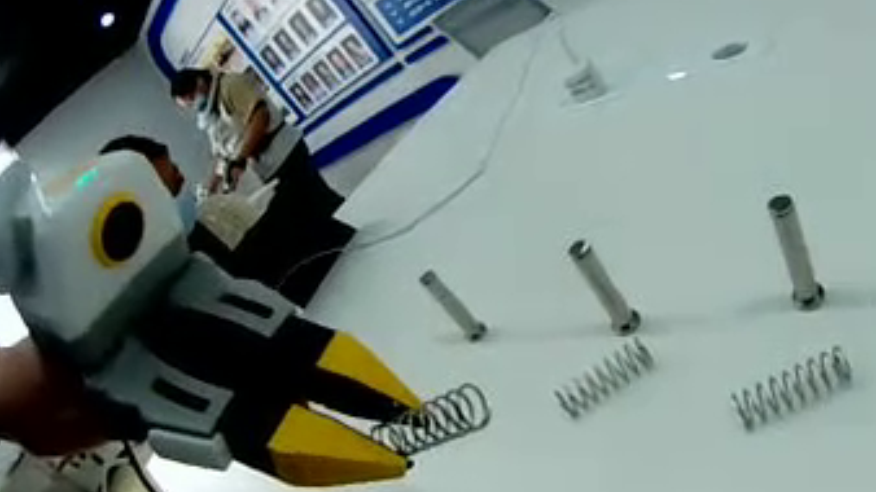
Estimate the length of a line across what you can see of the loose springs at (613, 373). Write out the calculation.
Actual size ≈ 5.3 cm
Endpoints: (562, 409), (647, 350)
Apparent size = √((647 - 562)² + (409 - 350)²) = 103 px
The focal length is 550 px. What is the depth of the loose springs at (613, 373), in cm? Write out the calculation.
Distance = focal length · actual size / apparent size = 550 · 5.3 / 103 = 28.3 cm
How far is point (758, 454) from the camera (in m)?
0.199
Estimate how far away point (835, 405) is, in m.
0.191
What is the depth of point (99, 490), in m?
3.231
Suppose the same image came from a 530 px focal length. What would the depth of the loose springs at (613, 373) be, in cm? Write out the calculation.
Distance = focal length · actual size / apparent size = 530 · 5.3 / 103 = 27.3 cm
